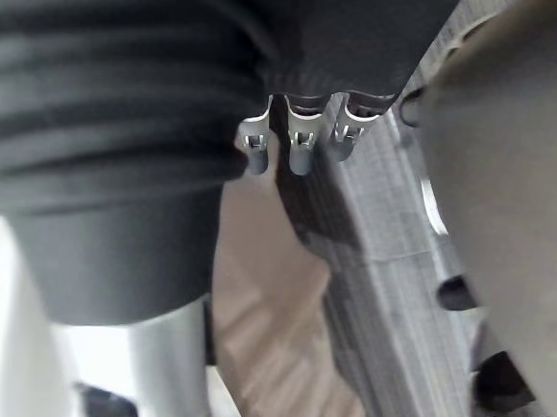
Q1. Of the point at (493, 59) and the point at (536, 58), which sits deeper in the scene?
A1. The point at (493, 59).

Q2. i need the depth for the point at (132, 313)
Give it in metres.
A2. 0.063 m.

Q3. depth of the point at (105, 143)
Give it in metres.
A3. 0.047 m.

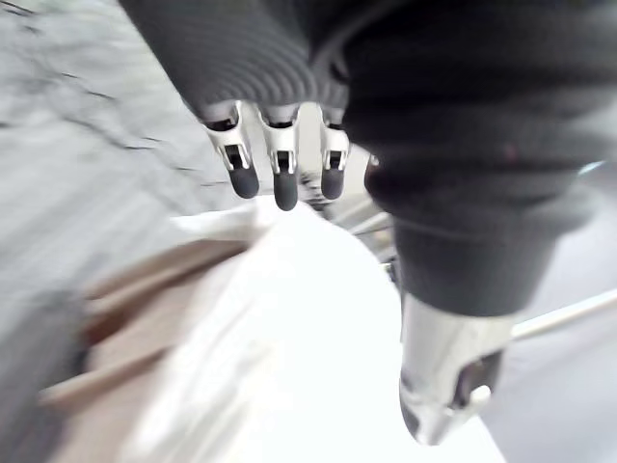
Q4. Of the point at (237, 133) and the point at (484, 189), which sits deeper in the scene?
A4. The point at (237, 133).

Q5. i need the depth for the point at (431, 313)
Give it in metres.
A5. 0.066 m.

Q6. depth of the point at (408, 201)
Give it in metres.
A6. 0.061 m.

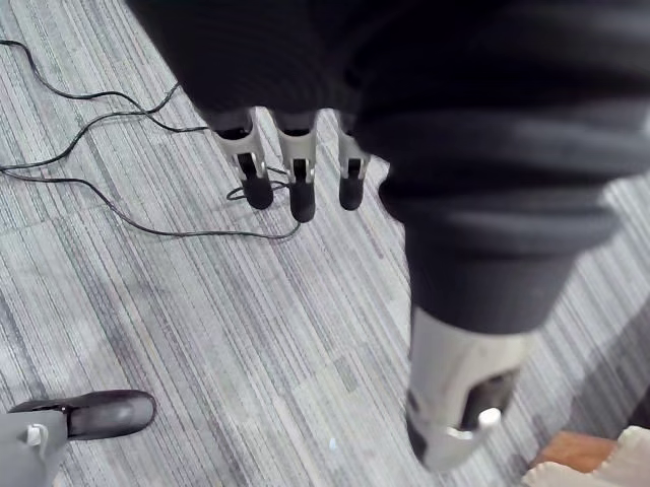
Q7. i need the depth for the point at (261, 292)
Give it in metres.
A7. 0.595 m.

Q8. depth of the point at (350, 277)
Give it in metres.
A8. 0.651 m.

